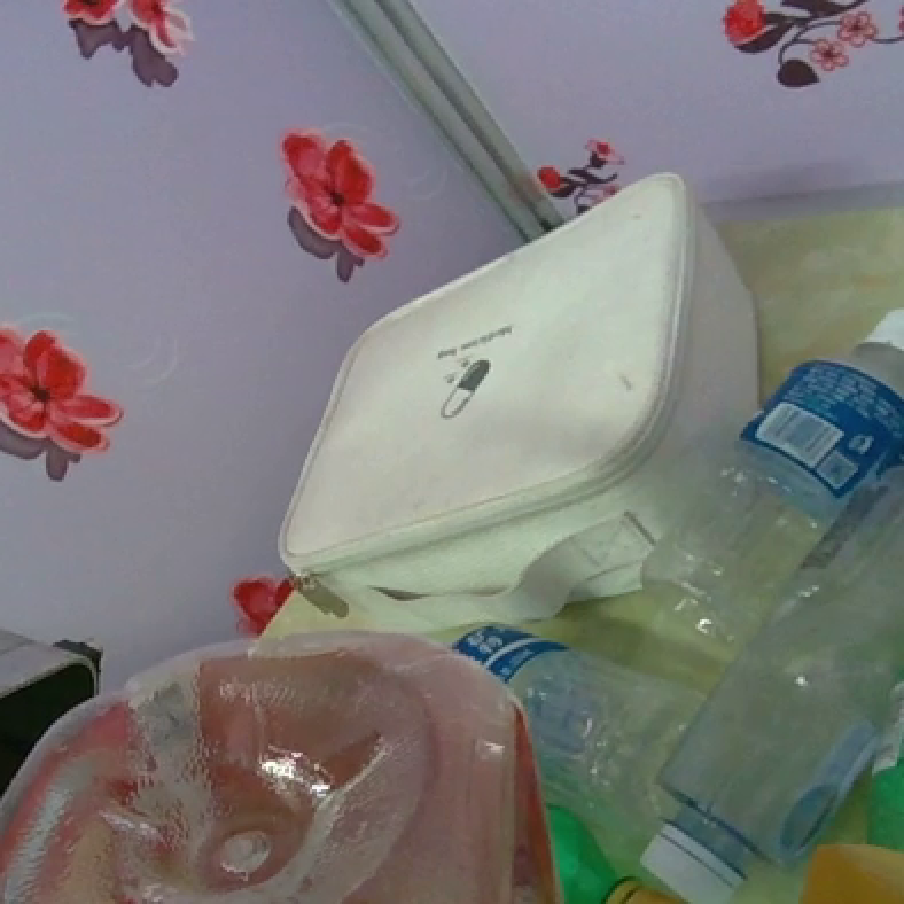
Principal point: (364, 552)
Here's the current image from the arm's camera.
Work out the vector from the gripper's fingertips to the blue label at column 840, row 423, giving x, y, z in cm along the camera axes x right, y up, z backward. 19.0, 8.8, -26.4
